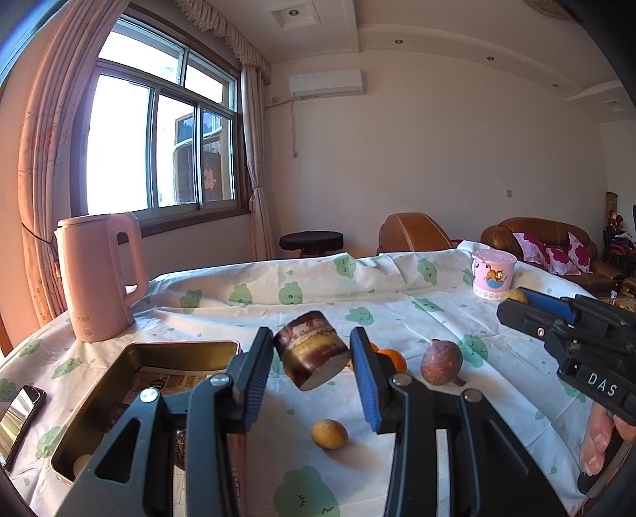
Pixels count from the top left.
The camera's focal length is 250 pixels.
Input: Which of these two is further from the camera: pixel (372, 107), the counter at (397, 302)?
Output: pixel (372, 107)
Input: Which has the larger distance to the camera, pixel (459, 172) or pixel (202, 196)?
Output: pixel (459, 172)
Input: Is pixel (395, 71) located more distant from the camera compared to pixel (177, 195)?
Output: yep
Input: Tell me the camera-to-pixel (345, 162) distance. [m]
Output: 2.35
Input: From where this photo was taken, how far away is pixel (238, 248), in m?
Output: 2.18
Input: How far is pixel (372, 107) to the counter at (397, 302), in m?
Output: 2.52
